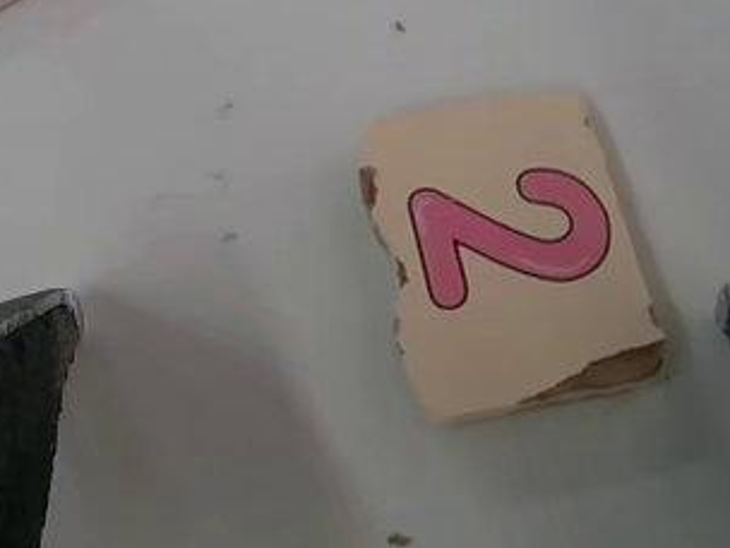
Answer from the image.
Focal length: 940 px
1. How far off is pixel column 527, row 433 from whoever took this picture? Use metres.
0.100 metres
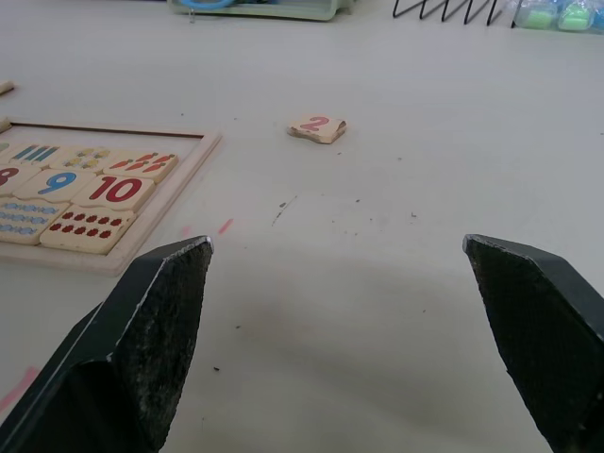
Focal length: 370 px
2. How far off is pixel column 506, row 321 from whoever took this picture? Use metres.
0.083 metres
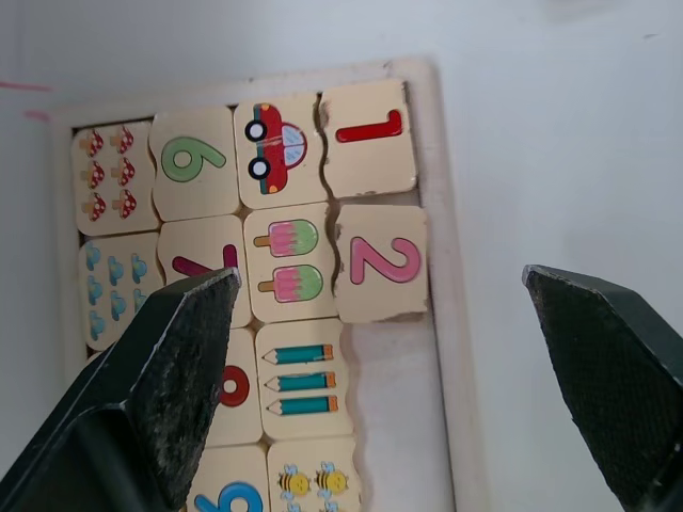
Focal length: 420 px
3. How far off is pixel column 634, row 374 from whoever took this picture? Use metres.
0.066 metres
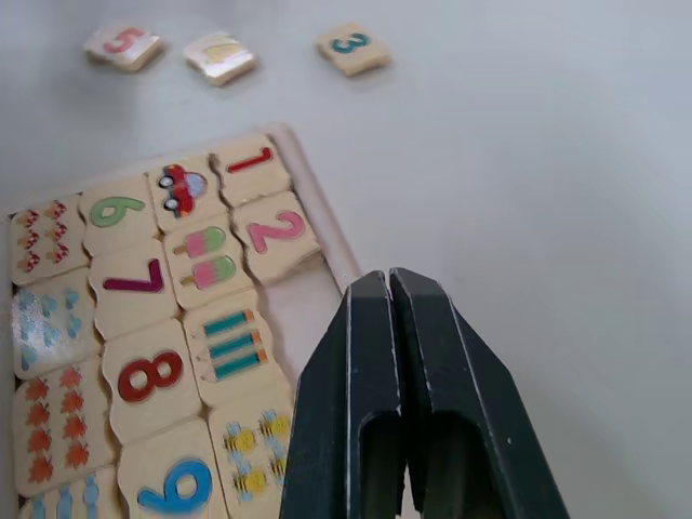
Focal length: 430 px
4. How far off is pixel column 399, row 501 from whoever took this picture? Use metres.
0.066 metres
